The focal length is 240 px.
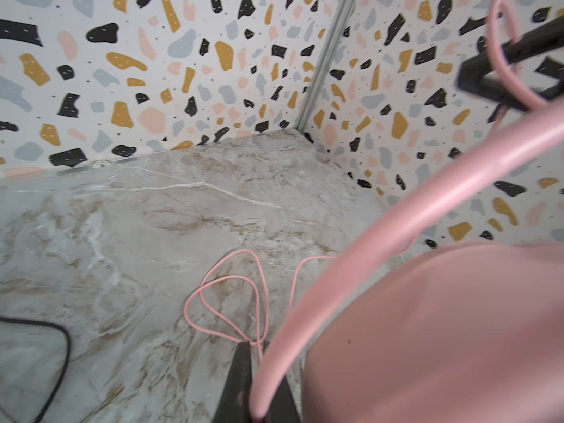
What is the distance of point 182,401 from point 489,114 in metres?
0.75

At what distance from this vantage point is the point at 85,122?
42.0 centimetres

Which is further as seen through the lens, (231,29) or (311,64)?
(311,64)

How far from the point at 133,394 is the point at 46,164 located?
1.395 ft

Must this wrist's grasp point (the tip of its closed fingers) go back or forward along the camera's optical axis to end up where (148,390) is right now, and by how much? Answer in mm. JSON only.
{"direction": "forward", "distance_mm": 170}

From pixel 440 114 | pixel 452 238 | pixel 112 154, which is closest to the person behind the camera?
pixel 112 154

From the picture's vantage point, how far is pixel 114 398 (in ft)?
0.81

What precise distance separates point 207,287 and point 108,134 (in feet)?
1.20

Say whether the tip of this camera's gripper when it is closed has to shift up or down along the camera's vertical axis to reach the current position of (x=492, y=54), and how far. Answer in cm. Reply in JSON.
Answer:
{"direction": "up", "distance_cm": 15.4}

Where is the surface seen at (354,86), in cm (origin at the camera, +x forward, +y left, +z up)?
(71.9, -20.2, 33.2)

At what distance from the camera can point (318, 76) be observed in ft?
2.48

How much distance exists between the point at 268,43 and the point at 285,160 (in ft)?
0.86

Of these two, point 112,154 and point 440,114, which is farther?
point 440,114

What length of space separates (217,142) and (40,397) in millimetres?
566

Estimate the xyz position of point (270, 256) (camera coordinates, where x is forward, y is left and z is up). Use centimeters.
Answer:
(44.6, 2.4, -8.2)

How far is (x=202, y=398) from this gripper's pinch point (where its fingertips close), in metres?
0.26

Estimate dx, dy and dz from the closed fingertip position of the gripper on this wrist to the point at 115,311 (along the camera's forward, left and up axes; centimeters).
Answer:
(20.8, 22.0, -7.4)

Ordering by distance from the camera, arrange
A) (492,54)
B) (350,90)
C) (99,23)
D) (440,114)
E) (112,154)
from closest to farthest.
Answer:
(492,54), (99,23), (112,154), (440,114), (350,90)

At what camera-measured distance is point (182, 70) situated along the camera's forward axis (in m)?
0.48

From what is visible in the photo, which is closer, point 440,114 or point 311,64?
point 440,114

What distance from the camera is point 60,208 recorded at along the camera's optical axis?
0.36m

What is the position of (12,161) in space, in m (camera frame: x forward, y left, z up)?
(0.375, 0.471, 0.082)

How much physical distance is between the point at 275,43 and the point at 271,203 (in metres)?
0.37

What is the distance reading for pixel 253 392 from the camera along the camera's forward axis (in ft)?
0.20

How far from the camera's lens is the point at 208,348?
0.31 metres

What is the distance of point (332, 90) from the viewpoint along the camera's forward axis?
0.77 m

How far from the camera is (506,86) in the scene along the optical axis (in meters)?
0.18
